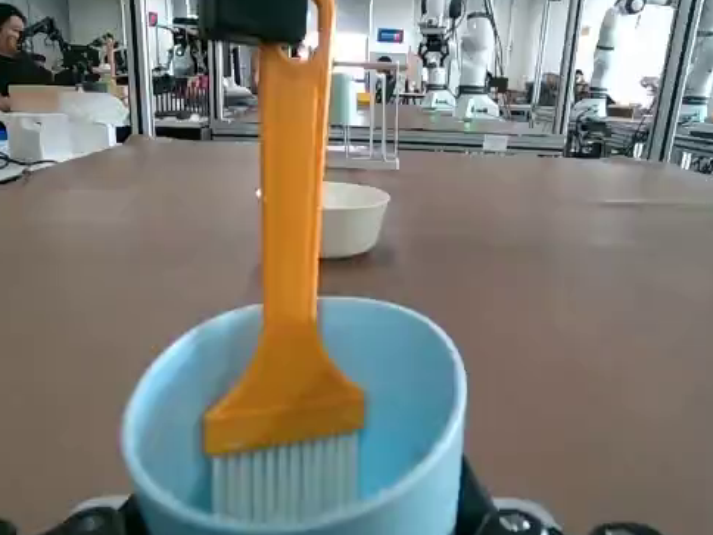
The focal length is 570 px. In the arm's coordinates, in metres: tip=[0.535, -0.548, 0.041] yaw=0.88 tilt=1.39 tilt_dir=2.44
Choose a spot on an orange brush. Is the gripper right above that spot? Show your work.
Orange brush: pixel (289, 296)
Spot straight below the gripper: (324, 457)
Error right in the picture: about -0.007 m
Error up in the picture: about -0.020 m (as if seen from straight overhead; perspective puts the point's pixel above the landing spot)
Picture right, in the arm's axes = (cos(yaw), sin(yaw)) = (cos(0.88), sin(0.88)) = (0.637, 0.771)
Picture up, in the arm's axes = (-sin(yaw), cos(yaw)) = (-0.771, 0.637)
Move = error right * picture right + error up * picture up = -0.007 * (0.637, 0.771) + (-0.020) * (-0.771, 0.637) = (0.011, -0.018) m
Goal = tip + move = (0.535, -0.548) + (0.011, -0.018) = (0.546, -0.566) m
Length of the move = sqrt(0.011^2 + (-0.018)^2) = 0.021 m
Lined up (within 0.02 m)? 0.021 >= 0.02, so no
